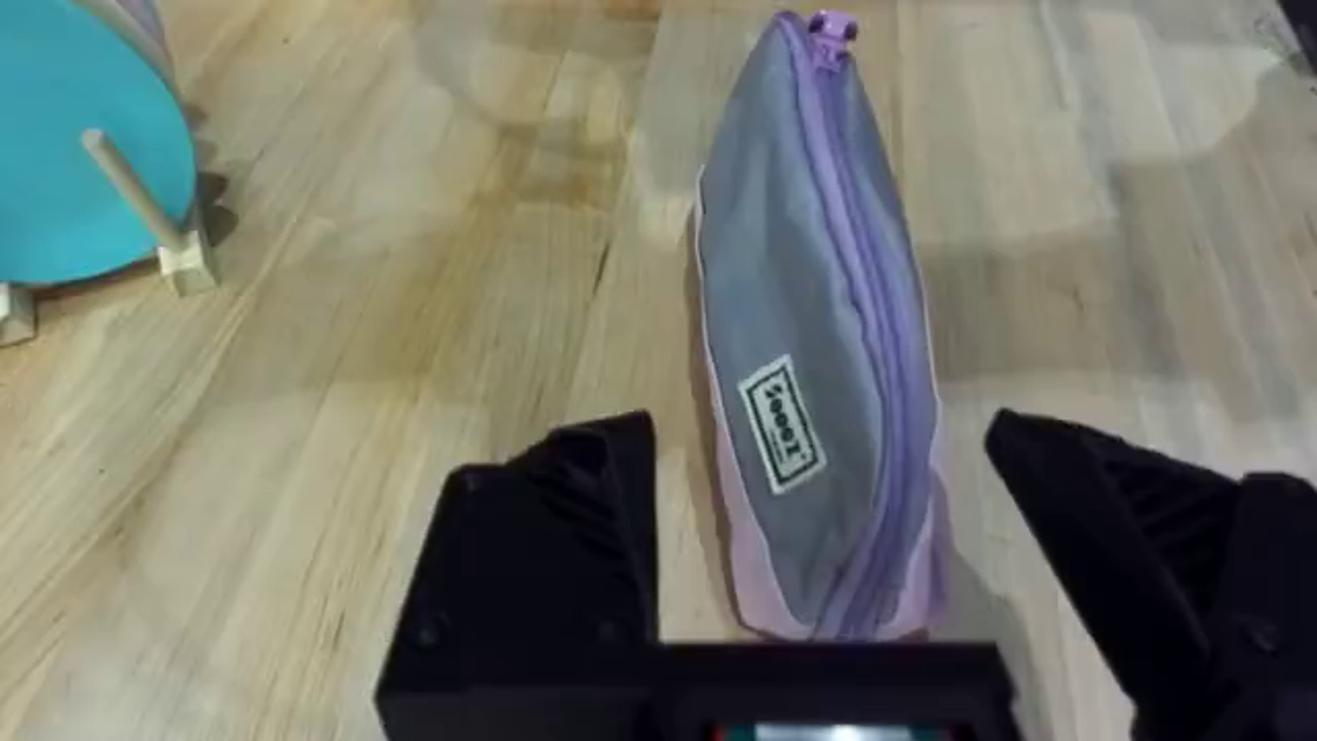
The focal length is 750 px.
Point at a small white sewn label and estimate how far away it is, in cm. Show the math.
Position in the image: (778, 398)
Endpoints: (762, 366), (799, 480)
Span in the image = sqrt((799 - 762)**2 + (480 - 366)**2) = 120 px
Actual span ~ 3.8 cm
Distance = focal length * actual span / span in the image = 750 * 3.8 / 120 = 23.8 cm
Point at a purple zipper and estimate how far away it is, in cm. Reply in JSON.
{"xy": [869, 309], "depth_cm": 20.7}
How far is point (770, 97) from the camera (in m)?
0.259
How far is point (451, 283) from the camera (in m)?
0.318
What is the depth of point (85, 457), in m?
0.268
